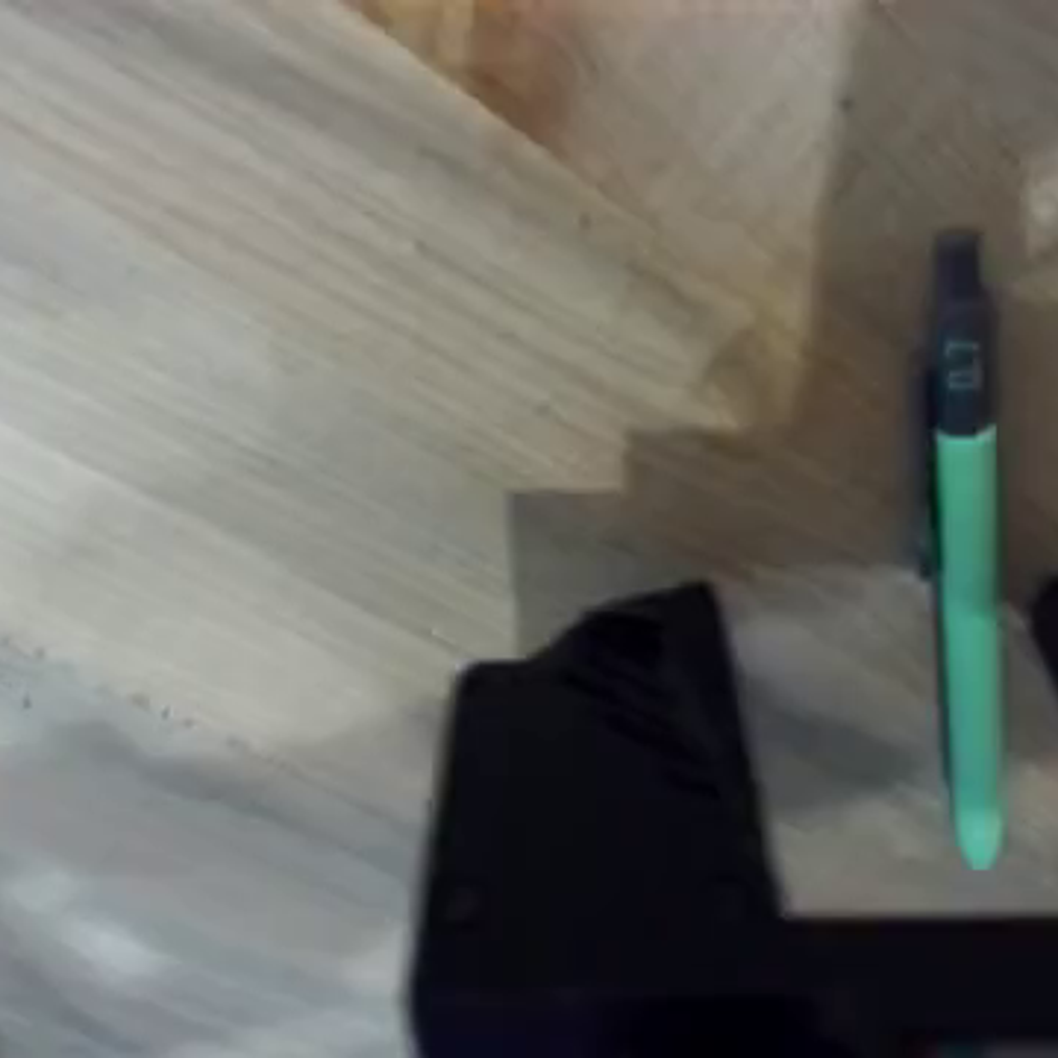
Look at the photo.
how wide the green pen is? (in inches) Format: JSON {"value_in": 0.5}
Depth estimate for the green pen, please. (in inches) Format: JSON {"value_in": 7.8}
